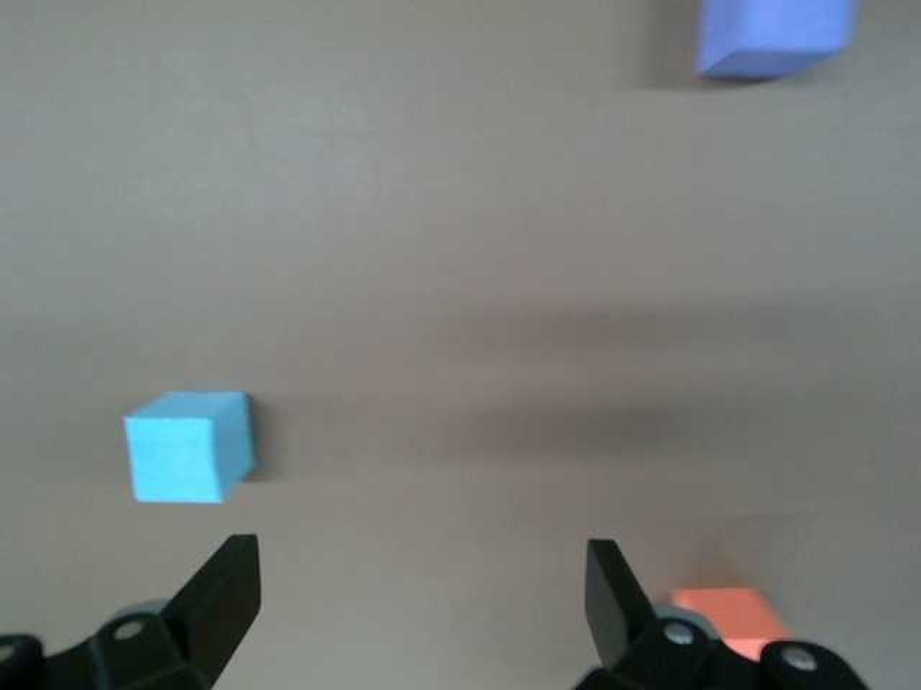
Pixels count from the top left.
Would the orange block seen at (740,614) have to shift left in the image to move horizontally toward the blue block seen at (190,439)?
yes

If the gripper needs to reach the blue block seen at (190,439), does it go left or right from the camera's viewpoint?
left

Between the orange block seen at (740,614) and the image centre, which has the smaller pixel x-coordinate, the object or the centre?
the centre

